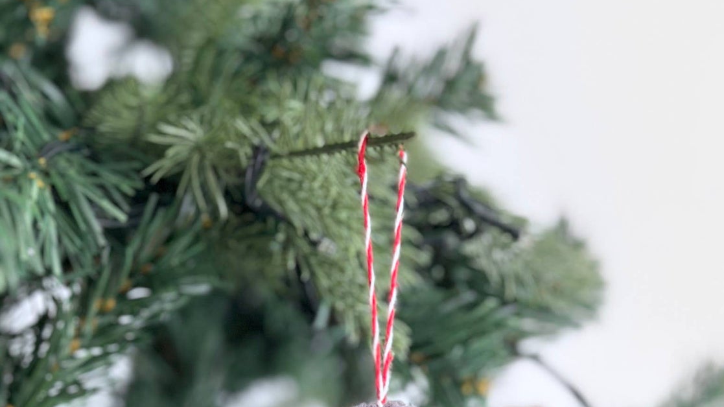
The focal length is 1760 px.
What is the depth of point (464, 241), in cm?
45.7
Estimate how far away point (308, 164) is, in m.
0.403
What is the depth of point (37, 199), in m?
0.411
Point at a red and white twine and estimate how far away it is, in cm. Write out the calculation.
Pixel: (395, 269)
Endpoints: (365, 131), (385, 401)
Size in pixels = √((385 − 365)² + (401 − 131)²) = 271 px
True size ≈ 6.1 cm
Depth = focal length × true size / size in pixels = 1760 × 6.1 / 271 = 39.6 cm
